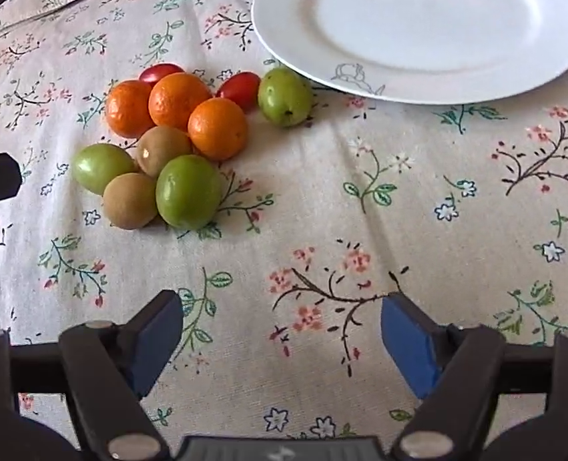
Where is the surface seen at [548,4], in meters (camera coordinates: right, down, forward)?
(0.162, -0.133, 0.247)

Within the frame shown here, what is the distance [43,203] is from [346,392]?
20.0 centimetres

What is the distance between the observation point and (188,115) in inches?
9.72

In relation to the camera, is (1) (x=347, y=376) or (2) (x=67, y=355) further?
(1) (x=347, y=376)

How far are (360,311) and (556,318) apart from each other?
0.253 feet

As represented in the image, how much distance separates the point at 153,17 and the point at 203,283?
228 millimetres

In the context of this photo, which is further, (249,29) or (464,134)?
(249,29)

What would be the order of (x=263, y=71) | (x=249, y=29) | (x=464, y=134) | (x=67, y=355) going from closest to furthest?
(x=67, y=355)
(x=464, y=134)
(x=263, y=71)
(x=249, y=29)

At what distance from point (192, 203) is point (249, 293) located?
0.153ft

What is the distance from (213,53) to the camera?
298 millimetres

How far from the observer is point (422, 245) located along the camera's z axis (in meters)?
0.196

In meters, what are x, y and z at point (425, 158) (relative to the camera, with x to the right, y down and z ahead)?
(0.064, -0.032, 0.218)

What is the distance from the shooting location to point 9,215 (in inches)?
10.61

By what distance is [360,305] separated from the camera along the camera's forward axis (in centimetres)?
18.9

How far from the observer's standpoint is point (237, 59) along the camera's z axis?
0.288 m

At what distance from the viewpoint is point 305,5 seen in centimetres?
28.5

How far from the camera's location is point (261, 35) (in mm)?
258
